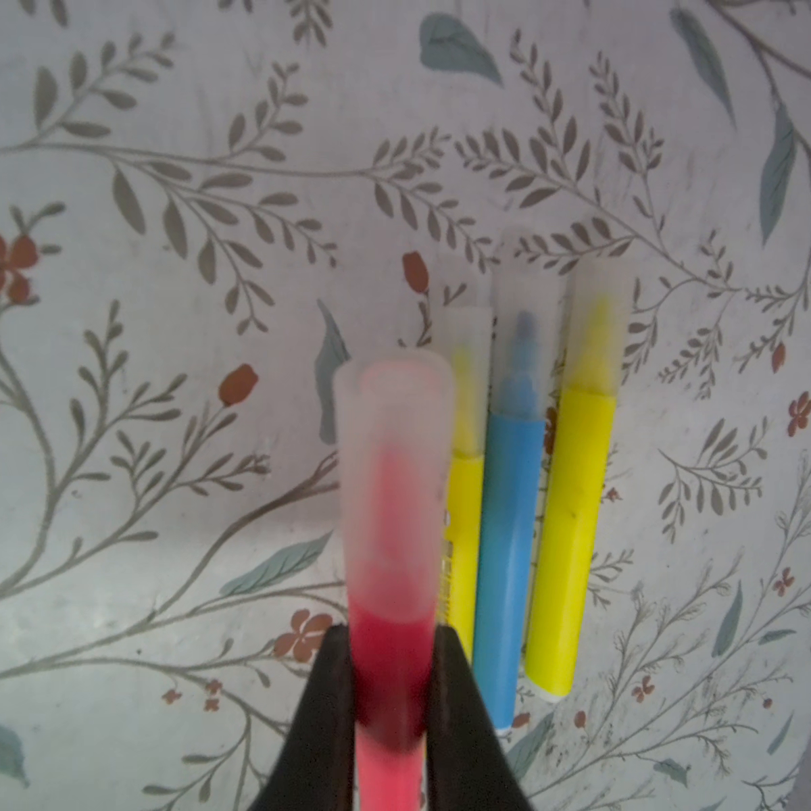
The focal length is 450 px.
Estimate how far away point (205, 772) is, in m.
0.123
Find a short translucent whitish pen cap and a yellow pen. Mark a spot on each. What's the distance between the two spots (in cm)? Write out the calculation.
Short translucent whitish pen cap: pixel (525, 288), depth ≈ 12.3 cm
Yellow pen: pixel (601, 308), depth ≈ 13.3 cm
Gap in the image plane ≈ 2.6 cm
Depth gap = 13.3 - 12.3 = 1.0 cm
Distance = √(gap in the image plane² + depth gap²) = √(2.6² + 1.0²) = 2.8 cm
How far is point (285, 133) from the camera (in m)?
0.097
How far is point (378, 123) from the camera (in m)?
0.104
